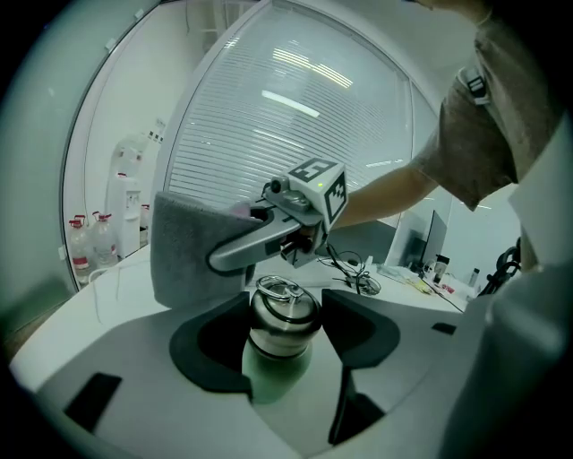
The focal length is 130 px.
Prompt: Range to the steel drink bottle at (281, 324)?
A: 1.7 inches
B: 2.7 inches
Response: B

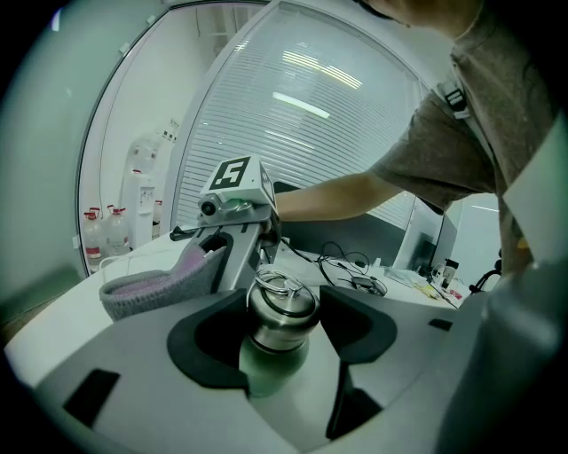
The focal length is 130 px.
Prompt: Range to the surface at (272, 224)?
A: 4.0 inches
B: 7.1 inches
Response: B

